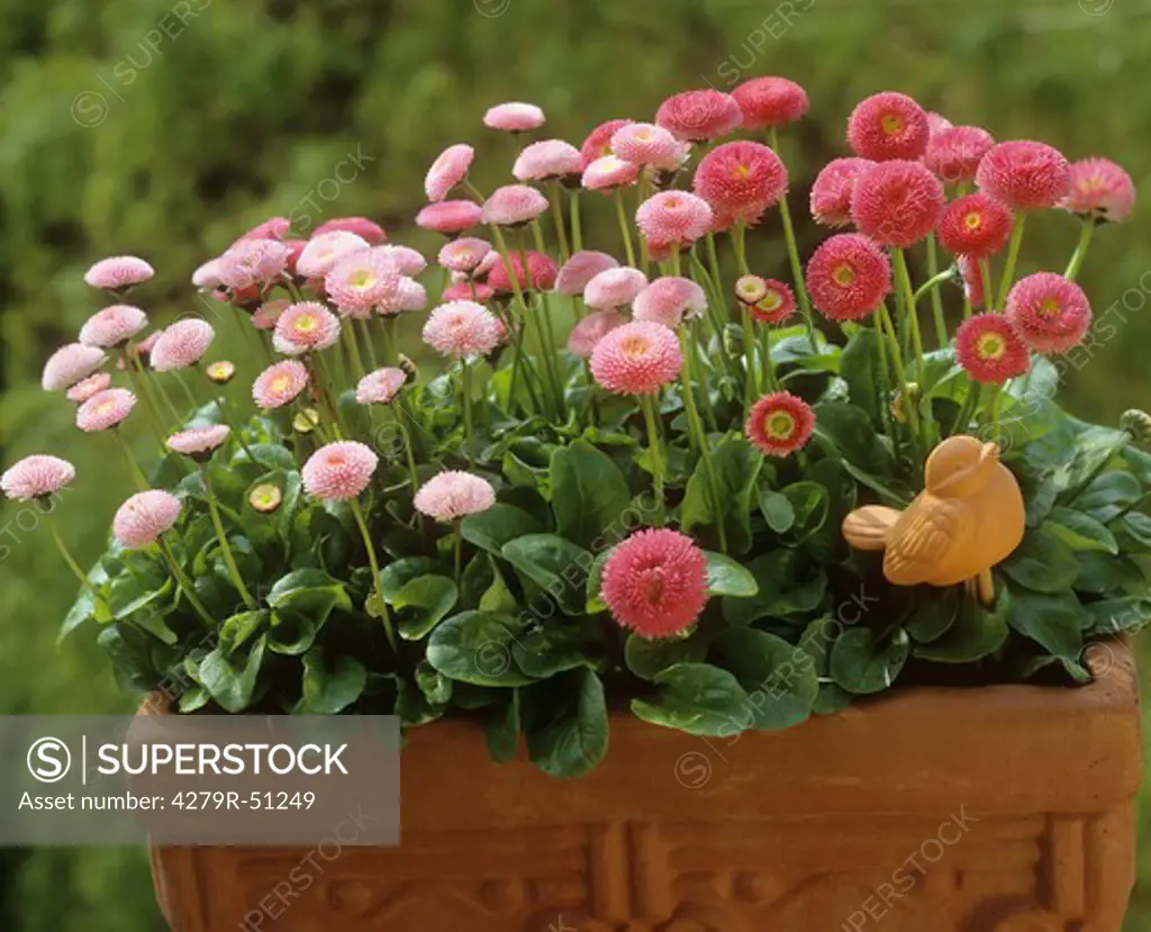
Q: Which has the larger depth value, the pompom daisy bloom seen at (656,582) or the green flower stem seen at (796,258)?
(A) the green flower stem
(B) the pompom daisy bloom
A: A
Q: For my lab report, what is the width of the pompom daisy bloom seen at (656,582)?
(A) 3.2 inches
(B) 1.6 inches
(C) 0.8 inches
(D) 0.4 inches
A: B
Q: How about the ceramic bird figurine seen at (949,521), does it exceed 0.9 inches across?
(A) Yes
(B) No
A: A
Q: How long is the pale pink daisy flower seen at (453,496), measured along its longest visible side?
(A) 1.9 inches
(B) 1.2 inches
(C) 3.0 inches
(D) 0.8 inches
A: B
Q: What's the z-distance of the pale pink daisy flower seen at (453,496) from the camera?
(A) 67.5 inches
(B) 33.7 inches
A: B
